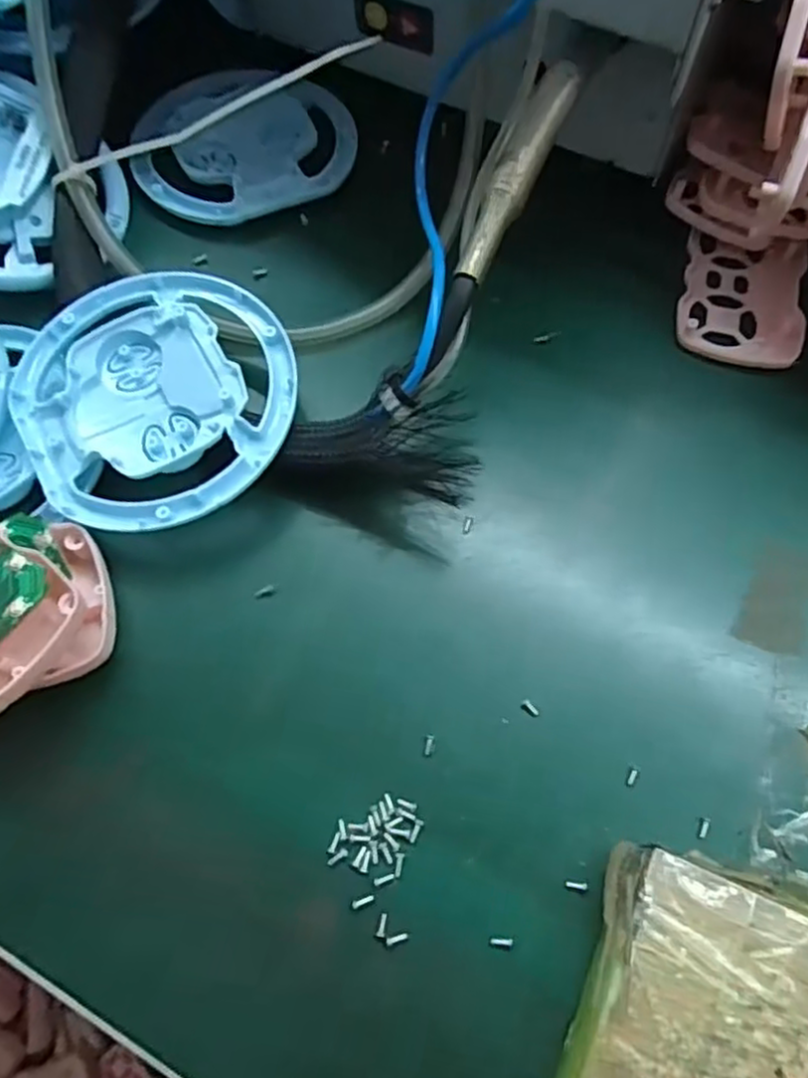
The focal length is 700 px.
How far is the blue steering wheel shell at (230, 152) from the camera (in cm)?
33.8
